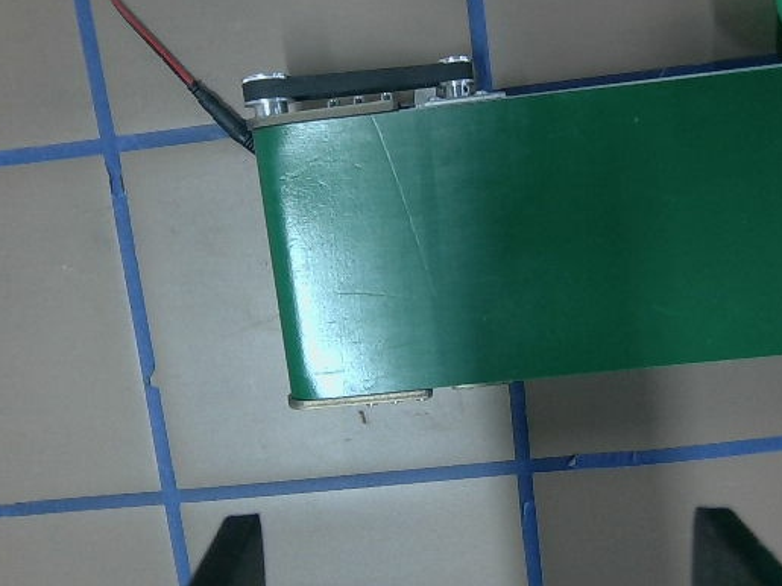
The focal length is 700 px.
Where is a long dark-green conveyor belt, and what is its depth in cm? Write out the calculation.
Position in the image: (708, 217)
Opposite edges: (576, 90), (607, 369)
Size in the image = √((607 − 576)² + (369 − 90)²) = 281 px
Actual size ≈ 14.7 cm
Depth = focal length × actual size / size in the image = 700 × 14.7 / 281 = 36.6 cm
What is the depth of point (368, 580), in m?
0.482
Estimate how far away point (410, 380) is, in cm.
38.1
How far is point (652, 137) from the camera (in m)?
0.359
